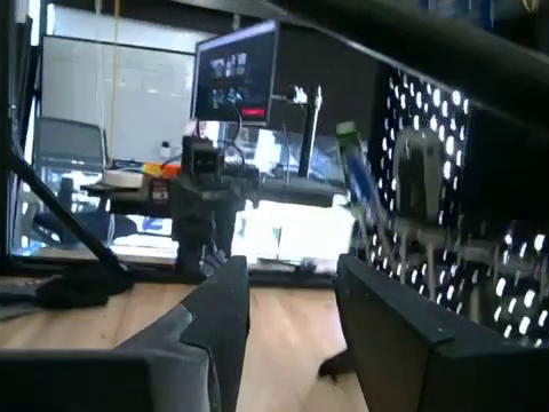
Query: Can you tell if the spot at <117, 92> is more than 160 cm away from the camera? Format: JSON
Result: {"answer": true}
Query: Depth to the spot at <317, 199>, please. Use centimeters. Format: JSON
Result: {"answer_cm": 117.4}
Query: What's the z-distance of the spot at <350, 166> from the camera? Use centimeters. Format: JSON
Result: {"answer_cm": 39.7}
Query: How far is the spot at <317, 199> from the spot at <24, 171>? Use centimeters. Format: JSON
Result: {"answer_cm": 78.6}
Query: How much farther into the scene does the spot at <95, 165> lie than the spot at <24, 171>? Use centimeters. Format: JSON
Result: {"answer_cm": 199.0}
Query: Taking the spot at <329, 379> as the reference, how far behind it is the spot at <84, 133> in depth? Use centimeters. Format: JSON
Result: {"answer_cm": 212.5}
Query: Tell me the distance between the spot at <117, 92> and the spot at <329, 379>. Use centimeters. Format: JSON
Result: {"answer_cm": 286.7}
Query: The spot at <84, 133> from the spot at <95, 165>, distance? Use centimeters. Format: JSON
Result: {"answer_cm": 23.9}
